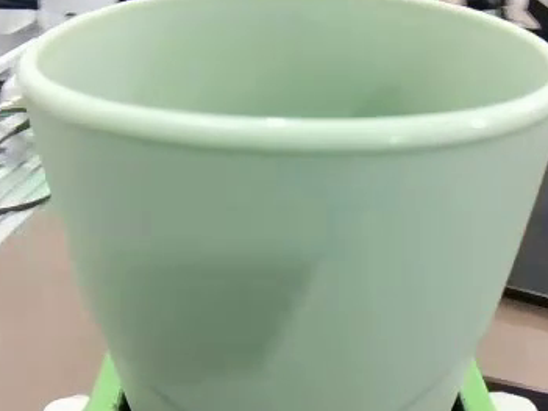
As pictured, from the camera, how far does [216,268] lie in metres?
0.06

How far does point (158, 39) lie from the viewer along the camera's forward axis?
0.363ft

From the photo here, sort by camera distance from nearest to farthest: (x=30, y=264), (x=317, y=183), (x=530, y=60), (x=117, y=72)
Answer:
1. (x=317, y=183)
2. (x=530, y=60)
3. (x=117, y=72)
4. (x=30, y=264)

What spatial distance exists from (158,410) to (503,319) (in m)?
0.37

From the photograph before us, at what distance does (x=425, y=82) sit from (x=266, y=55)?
0.115ft

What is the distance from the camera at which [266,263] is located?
61mm

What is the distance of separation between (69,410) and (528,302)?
39.6 centimetres

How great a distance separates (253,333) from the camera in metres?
0.07

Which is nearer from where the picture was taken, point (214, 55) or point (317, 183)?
point (317, 183)

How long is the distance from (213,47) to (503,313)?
0.36 m

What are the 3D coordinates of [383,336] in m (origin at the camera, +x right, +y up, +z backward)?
(0.014, -0.017, -0.069)

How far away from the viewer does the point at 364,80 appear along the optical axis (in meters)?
0.12

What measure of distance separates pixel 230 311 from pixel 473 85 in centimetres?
6.5

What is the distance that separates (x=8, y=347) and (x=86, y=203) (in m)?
0.31

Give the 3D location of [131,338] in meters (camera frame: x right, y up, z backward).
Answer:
(-0.020, -0.019, -0.078)

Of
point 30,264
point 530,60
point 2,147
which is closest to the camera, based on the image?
point 530,60

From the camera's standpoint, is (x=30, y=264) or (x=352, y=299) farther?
(x=30, y=264)

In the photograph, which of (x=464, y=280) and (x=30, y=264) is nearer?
(x=464, y=280)

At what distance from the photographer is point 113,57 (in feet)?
0.34

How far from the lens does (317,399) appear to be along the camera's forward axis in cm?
7.5

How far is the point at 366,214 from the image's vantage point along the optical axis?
5.7cm

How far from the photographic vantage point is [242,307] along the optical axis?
0.213 ft

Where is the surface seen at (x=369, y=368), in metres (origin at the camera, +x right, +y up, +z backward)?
(0.013, -0.022, -0.072)
